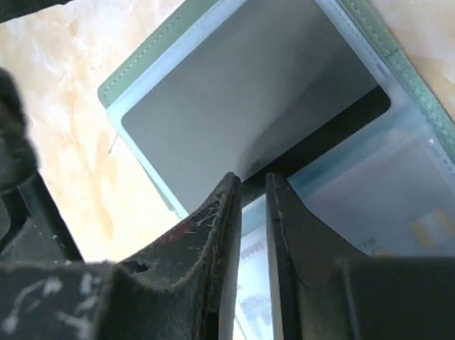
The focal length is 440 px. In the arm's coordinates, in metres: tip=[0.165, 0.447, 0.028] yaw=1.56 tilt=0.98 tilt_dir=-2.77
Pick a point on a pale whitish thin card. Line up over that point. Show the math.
Pale whitish thin card: at (420, 224)
Where the gripper would land: (265, 178)
Error right in the picture: about 0.052 m
Error up in the picture: about -0.011 m
Picture right, in the arm's axes = (cos(yaw), sin(yaw)) = (cos(1.56), sin(1.56)) = (0.011, 1.000)
Picture up, in the arm's axes = (-sin(yaw), cos(yaw)) = (-1.000, 0.011)
Move = error right * picture right + error up * picture up = 0.052 * (0.011, 1.000) + (-0.011) * (-1.000, 0.011) = (0.012, 0.052) m
Goal = tip + move = (0.165, 0.447) + (0.012, 0.052) = (0.177, 0.499) m
Distance to move = sqrt(0.012^2 + 0.052^2) = 0.053 m
Lined up to begin with (within 0.02 m)? 0.053 >= 0.02, so no
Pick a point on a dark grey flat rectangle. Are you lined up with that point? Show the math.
Dark grey flat rectangle: at (242, 97)
Where the gripper would land: (265, 178)
Error right in the picture: about -0.008 m
Error up in the picture: about 0.029 m
Picture right, in the arm's axes = (cos(yaw), sin(yaw)) = (cos(1.56), sin(1.56)) = (0.011, 1.000)
Picture up, in the arm's axes = (-sin(yaw), cos(yaw)) = (-1.000, 0.011)
Move = error right * picture right + error up * picture up = -0.008 * (0.011, 1.000) + 0.029 * (-1.000, 0.011) = (-0.029, -0.008) m
Goal = tip + move = (0.165, 0.447) + (-0.029, -0.008) = (0.136, 0.439) m
Distance to move = sqrt((-0.029)^2 + (-0.008)^2) = 0.030 m
Lined up (within 0.02 m)? 0.030 >= 0.02, so no
